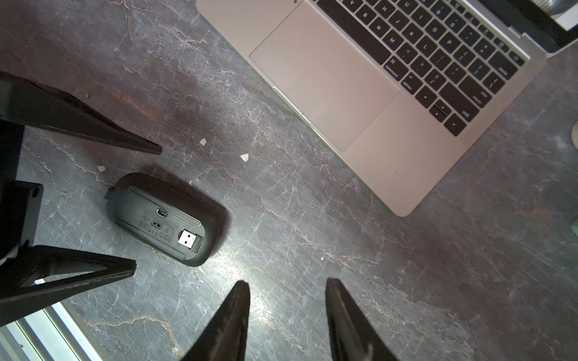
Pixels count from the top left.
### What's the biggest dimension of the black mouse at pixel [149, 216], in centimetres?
approx. 11.2 cm

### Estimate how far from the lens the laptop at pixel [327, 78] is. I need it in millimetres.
approx. 211 mm

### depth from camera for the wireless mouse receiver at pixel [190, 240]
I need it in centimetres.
approx. 18.8 cm

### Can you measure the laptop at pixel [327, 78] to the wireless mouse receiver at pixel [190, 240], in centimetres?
approx. 20.2 cm

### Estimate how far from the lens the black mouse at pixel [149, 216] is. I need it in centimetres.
approx. 19.0 cm

